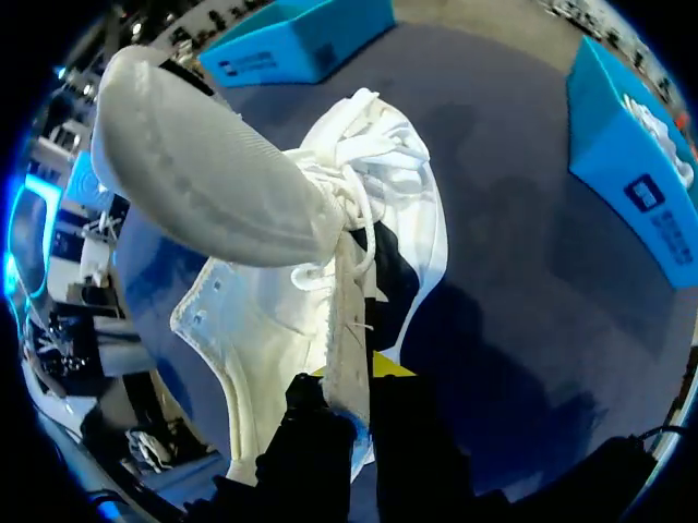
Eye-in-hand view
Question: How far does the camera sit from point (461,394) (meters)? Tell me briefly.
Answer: Point (461,394) lies at roughly 0.191 m from the camera.

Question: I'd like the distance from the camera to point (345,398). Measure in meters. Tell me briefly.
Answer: Point (345,398) lies at roughly 0.068 m from the camera.

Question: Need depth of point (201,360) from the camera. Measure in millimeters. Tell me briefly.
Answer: The distance between the lens and point (201,360) is 269 mm.

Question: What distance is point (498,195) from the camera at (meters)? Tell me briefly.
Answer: The camera is separated from point (498,195) by 0.211 m.

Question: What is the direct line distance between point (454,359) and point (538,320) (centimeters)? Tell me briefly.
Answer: The distance separating point (454,359) and point (538,320) is roughly 10.0 cm.

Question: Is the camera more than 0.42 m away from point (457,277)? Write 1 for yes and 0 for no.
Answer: 0

